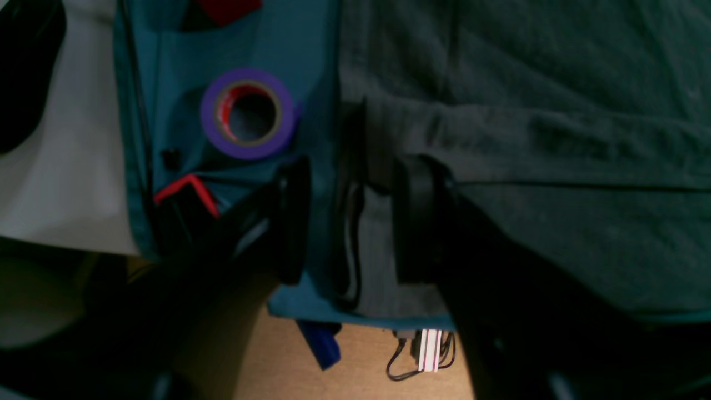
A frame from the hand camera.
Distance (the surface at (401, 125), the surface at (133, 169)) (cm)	16.7
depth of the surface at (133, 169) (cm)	18.5
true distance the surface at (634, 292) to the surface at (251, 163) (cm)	25.6
